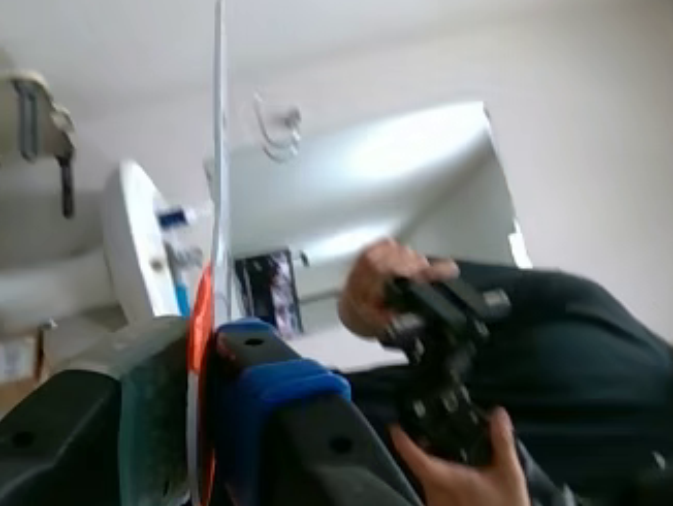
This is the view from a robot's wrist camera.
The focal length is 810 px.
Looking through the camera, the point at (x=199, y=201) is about 8.2 ft away.
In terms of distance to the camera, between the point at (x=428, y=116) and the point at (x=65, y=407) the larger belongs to the point at (x=428, y=116).
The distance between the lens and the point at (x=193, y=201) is 8.2 ft.
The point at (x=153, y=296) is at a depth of 6.9 ft.
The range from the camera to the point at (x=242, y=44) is 7.4 ft.
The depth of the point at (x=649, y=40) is 8.5 ft.
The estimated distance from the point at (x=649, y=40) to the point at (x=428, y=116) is 2.3 ft.
